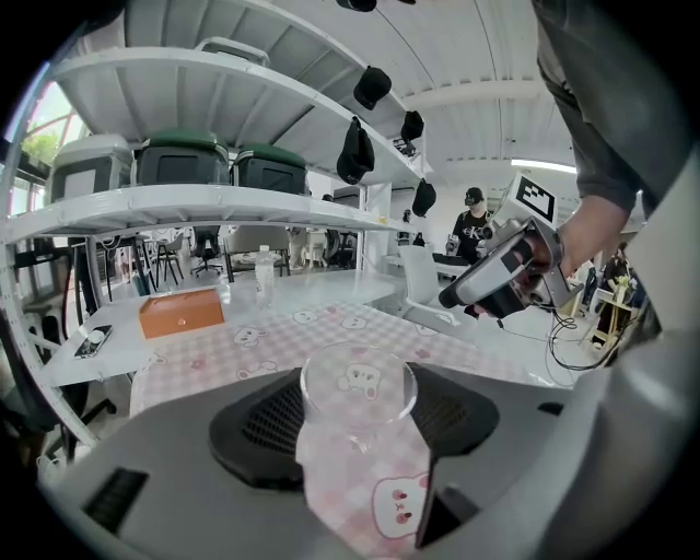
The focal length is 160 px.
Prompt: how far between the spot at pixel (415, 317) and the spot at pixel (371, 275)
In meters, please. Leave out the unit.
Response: 0.585

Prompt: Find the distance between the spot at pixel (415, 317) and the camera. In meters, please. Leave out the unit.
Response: 1.017

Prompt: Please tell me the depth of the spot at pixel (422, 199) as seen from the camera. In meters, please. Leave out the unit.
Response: 1.079

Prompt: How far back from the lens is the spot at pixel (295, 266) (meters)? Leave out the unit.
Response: 3.785

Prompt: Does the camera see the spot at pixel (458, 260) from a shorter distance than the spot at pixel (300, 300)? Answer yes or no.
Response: no

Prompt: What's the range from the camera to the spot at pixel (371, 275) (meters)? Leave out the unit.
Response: 1.461

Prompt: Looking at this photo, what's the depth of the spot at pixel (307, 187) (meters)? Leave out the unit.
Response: 0.637

